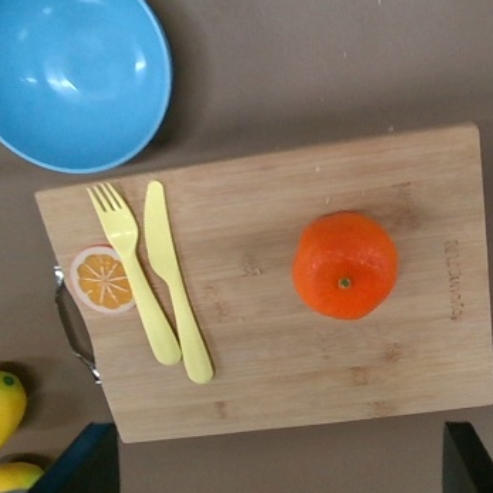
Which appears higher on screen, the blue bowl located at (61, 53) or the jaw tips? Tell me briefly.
In the image, the blue bowl located at (61, 53) appears higher than the jaw tips.

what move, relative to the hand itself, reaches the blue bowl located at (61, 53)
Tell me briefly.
Estimate: 16.5 cm left, 16.2 cm up and 22.6 cm forward.

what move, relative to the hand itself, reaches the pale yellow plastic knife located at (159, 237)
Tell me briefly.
Estimate: 11.0 cm left, 3.1 cm up and 25.8 cm forward.

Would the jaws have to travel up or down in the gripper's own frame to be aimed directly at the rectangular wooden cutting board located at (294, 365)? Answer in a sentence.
For pointing at the rectangular wooden cutting board located at (294, 365), the required vertical shift in the gripper's frame is down.

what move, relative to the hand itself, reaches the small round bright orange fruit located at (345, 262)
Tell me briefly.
Estimate: 2.9 cm right, 2.1 cm up and 19.9 cm forward.

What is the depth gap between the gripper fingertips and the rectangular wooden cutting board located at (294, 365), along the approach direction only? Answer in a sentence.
It's 28.7 cm.

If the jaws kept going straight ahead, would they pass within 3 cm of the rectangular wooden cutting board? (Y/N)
N

